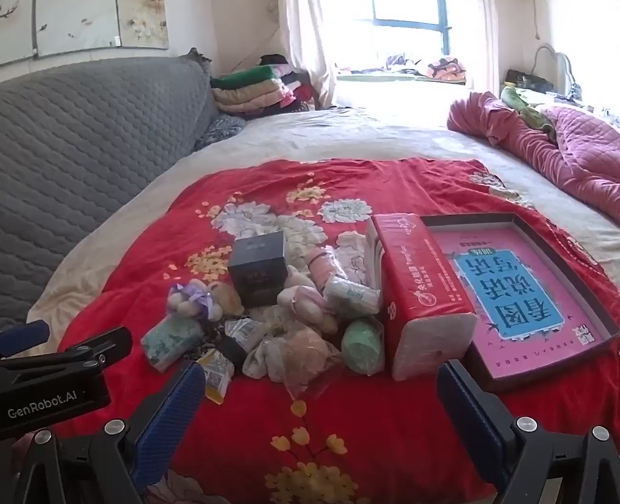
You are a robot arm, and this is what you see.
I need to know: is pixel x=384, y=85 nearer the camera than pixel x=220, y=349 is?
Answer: No
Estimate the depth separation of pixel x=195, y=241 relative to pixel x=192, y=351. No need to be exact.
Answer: 227 mm
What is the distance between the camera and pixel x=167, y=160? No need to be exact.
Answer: 1149 mm
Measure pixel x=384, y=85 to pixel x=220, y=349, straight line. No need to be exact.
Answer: 3045 mm
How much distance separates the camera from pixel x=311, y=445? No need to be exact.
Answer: 221 mm
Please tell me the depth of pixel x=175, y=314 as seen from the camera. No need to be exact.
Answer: 325 mm
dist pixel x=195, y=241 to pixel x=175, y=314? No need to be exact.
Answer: 251 mm
